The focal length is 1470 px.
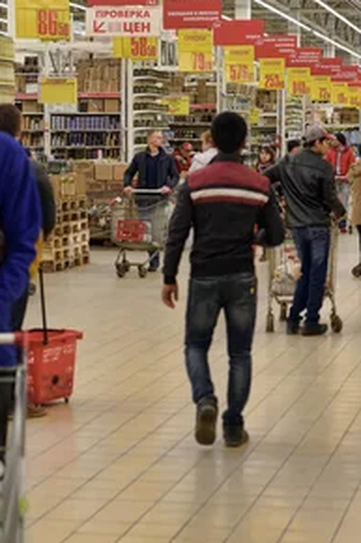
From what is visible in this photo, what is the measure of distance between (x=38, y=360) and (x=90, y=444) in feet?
3.31

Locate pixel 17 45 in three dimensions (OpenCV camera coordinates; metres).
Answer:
(-2.50, -3.47, 22.64)

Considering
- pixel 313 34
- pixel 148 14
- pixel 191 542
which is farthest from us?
pixel 313 34

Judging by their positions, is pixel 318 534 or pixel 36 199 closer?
pixel 36 199

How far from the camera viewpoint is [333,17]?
5562 cm

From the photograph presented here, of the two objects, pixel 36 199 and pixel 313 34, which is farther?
pixel 313 34

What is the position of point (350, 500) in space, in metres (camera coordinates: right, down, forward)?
(0.75, 1.01, 6.47)

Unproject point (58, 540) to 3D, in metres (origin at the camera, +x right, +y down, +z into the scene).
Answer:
(-0.48, 1.06, 5.84)

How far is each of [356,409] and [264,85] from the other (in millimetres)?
22647

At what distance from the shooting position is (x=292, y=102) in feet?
121

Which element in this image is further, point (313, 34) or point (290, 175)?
point (313, 34)

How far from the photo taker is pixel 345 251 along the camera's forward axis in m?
22.0

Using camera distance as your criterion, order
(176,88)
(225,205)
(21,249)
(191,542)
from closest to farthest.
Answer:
(21,249)
(191,542)
(225,205)
(176,88)

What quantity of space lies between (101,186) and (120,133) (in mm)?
2307

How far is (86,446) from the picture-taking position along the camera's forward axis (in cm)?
766

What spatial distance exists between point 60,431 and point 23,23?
13.4 metres

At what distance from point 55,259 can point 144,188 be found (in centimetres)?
147

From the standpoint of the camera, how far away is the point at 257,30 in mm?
28589

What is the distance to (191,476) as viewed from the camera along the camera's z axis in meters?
6.92

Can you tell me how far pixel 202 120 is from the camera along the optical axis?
27994mm

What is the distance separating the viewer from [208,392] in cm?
756

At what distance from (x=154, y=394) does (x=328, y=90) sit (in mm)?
27228

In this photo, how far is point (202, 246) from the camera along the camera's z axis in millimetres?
7364
